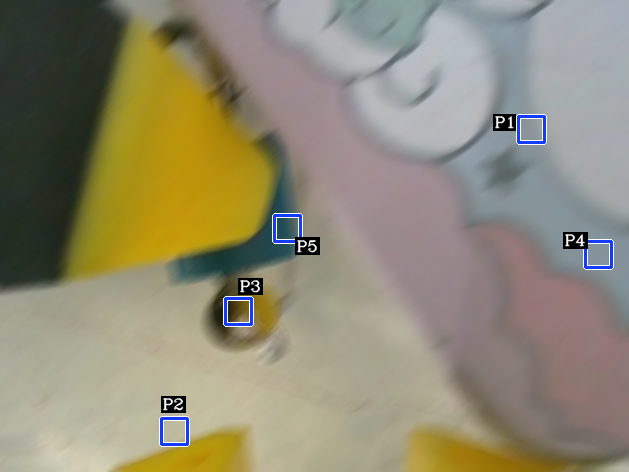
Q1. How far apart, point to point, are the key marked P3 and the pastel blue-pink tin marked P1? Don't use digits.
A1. Three inches

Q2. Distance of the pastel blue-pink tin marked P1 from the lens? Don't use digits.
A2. Three inches

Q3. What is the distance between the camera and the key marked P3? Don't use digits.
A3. Four inches

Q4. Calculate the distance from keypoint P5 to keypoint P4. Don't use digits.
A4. Two inches

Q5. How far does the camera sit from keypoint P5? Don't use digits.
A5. Four inches

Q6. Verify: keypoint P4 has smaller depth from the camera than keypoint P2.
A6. Yes

